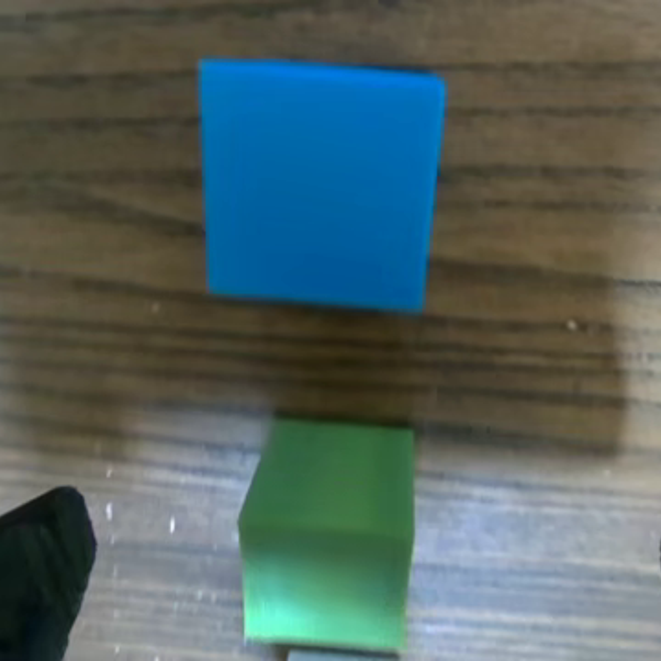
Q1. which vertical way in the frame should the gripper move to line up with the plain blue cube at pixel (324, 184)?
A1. Up

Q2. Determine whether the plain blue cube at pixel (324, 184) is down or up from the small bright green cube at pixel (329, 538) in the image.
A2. Up

